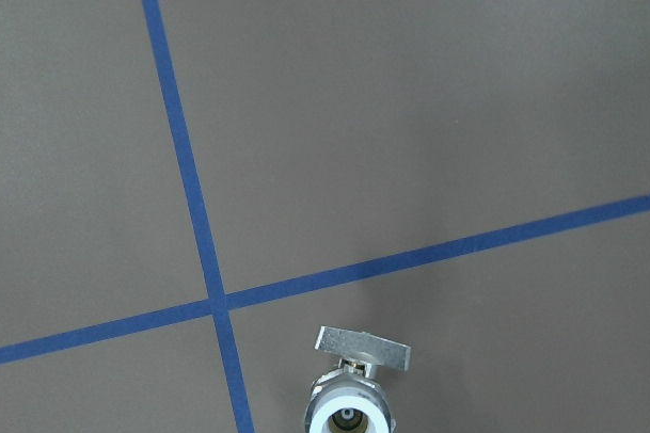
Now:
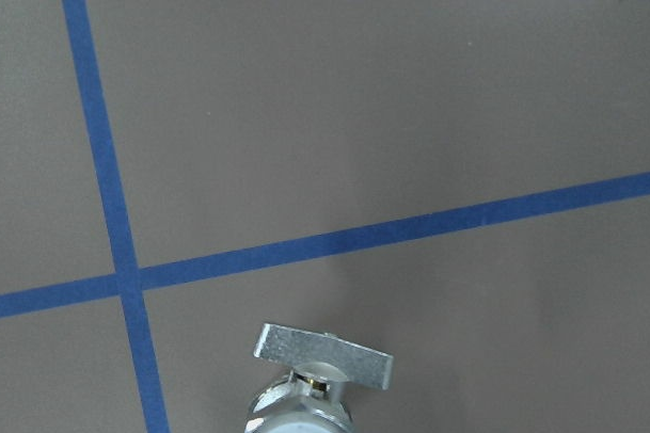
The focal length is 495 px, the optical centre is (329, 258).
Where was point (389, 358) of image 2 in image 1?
[407, 348]
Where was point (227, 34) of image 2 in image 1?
[283, 125]
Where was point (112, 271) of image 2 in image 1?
[206, 297]
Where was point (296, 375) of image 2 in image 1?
[343, 361]
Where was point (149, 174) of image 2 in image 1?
[231, 226]
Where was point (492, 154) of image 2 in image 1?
[478, 199]
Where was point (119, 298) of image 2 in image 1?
[211, 316]
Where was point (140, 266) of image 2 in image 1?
[226, 292]
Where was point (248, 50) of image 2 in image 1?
[297, 135]
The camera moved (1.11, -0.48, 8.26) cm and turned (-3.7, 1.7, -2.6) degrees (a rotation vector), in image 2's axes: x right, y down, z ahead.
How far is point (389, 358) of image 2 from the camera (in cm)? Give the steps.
In image 1: (407, 348)
Lens distortion: small
With the camera's turn undone = (407, 348) rotated by (3.7, -1.7, 2.6) degrees = (388, 318)
Shift in y = 318 - 358 = -40 px
Pixels from centre = 318 - 258 = 60 px
Depth = (focal length * move down - pixels from centre * move ahead) / shift = (495 * (-0.48) - 60 * 8.26) / (-40) = (-237.6 - 495.6) / (-40) = -733.2 / (-40) = 18.3 cm
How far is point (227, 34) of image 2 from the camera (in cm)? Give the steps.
In image 1: (283, 125)
Lens distortion: small
With the camera's turn undone = (283, 125) rotated by (3.7, -1.7, 2.6) degrees = (274, 87)
Shift in y = 87 - 34 = 53 px
Pixels from centre = 87 - 258 = -171 px
Depth = (focal length * move down - pixels from centre * move ahead) / shift = (495 * (-0.48) - (-171) * 8.26) / 53 = (-237.6 - (-1412.46)) / 53 = 1174.86 / 53 = 22.2 cm
